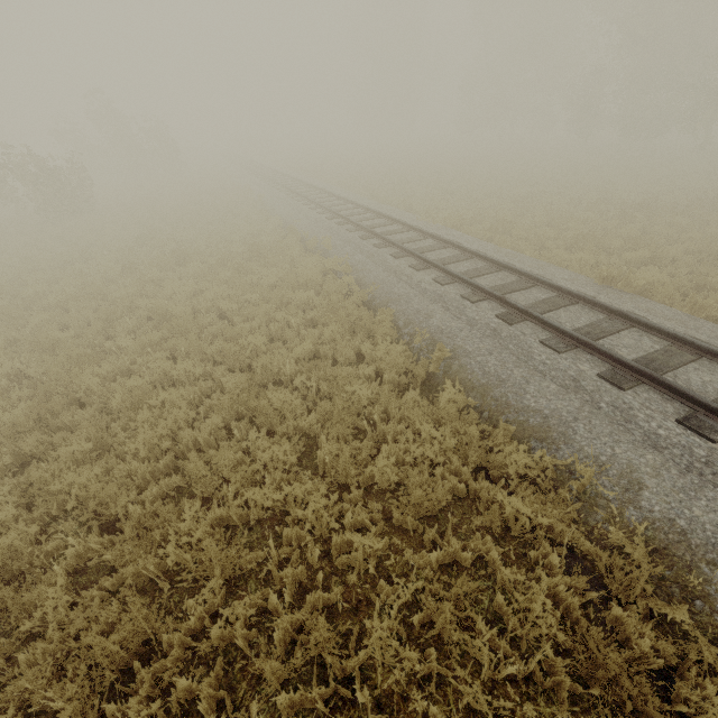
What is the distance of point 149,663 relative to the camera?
372 centimetres

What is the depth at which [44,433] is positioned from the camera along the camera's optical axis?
6410mm

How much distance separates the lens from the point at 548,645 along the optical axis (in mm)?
3309

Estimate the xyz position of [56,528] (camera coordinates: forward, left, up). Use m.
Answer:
(4.64, 3.91, -2.20)

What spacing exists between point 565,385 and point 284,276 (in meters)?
8.83

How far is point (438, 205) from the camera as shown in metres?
17.7

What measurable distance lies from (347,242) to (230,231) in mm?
6555

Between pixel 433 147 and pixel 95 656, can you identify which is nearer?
pixel 95 656

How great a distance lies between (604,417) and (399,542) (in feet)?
11.9

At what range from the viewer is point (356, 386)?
21.0ft

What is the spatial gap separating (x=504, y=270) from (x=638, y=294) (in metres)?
3.48

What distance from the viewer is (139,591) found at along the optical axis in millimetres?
4297

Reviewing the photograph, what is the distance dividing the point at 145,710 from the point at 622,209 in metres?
21.4

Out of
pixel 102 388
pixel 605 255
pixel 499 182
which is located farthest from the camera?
pixel 499 182

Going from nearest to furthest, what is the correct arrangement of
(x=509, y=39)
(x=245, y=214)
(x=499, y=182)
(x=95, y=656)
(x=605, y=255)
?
1. (x=95, y=656)
2. (x=605, y=255)
3. (x=245, y=214)
4. (x=499, y=182)
5. (x=509, y=39)

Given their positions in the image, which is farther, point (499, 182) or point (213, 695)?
point (499, 182)

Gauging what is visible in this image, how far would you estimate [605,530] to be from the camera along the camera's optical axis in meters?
4.38

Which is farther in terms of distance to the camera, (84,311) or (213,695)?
(84,311)

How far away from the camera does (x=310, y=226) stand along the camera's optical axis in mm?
15875

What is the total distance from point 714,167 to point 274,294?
29.0m

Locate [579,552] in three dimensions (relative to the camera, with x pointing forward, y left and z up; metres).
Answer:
(4.38, -2.69, -2.36)

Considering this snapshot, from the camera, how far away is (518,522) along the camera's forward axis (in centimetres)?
438
